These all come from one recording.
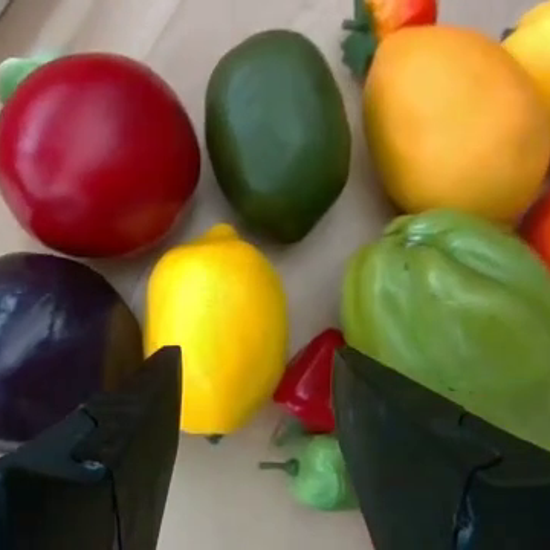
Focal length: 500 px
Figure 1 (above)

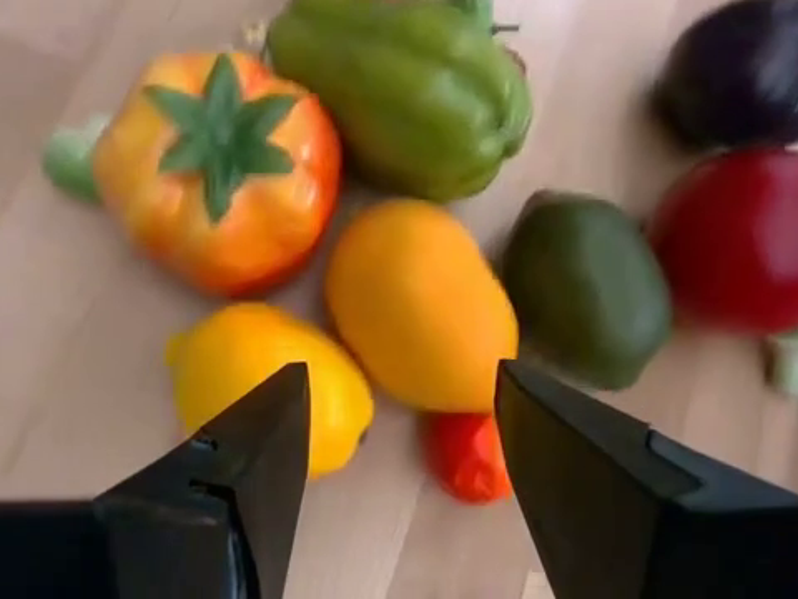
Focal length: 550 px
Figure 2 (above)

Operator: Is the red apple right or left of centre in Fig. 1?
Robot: Left
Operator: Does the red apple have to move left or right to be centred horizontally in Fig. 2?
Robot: Left
